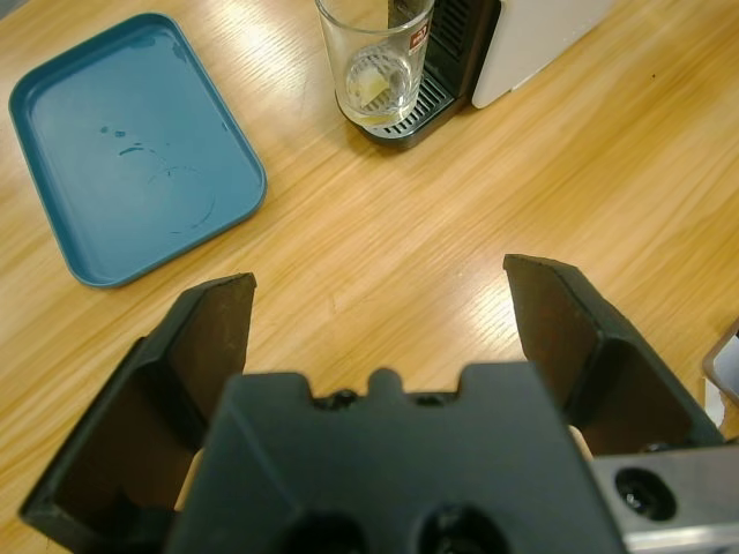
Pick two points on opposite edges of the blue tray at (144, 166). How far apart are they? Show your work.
Physical size: about 17.2 cm
Opposite edges: (40, 197), (221, 99)
Apparent size = sqrt((221 - 40)^2 + (197 - 99)^2) = 206 px
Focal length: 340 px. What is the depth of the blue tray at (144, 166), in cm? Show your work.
Depth = focal length * physical size / apparent size = 340 * 17.2 / 206 = 28.4 cm
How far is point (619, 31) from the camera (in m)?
0.33
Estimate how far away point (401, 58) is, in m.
0.21
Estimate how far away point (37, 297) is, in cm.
27.0
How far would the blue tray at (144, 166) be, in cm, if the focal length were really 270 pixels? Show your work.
Depth = focal length * physical size / apparent size = 270 * 17.2 / 206 = 22.5 cm
